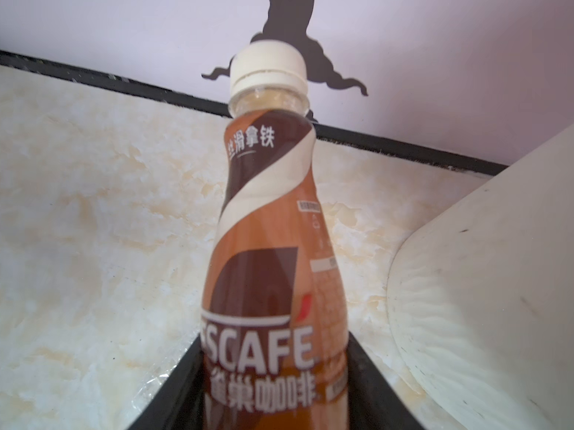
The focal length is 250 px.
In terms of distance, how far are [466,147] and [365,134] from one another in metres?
0.15

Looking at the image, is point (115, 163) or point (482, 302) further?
point (115, 163)

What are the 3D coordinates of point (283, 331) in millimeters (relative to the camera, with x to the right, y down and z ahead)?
(-1, 29, 67)

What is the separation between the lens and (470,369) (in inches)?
6.58

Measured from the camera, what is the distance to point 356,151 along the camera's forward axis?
373mm

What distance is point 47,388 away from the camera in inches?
11.09

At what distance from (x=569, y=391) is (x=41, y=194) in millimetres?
541

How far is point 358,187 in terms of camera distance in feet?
1.17

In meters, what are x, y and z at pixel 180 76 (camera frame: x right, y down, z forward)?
(-0.178, -0.216, 0.394)

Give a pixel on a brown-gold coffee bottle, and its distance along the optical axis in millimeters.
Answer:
(267, 262), 71 millimeters

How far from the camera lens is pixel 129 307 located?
0.31 meters

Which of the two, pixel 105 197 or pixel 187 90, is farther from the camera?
pixel 187 90

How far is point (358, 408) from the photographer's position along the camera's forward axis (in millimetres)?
79

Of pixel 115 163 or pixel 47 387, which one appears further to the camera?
pixel 115 163

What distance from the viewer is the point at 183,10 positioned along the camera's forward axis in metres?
0.30

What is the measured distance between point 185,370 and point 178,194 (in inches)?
12.32

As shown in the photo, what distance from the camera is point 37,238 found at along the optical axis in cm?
33.0

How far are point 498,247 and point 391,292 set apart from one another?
0.17 metres
